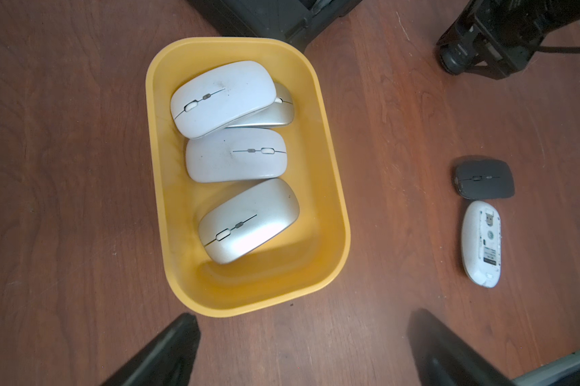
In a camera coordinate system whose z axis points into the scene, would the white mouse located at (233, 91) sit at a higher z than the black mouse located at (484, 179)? no
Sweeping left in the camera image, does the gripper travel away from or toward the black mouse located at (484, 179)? away from
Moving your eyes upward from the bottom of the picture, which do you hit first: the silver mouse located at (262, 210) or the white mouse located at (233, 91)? the silver mouse
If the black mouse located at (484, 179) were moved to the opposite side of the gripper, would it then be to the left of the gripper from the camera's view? yes
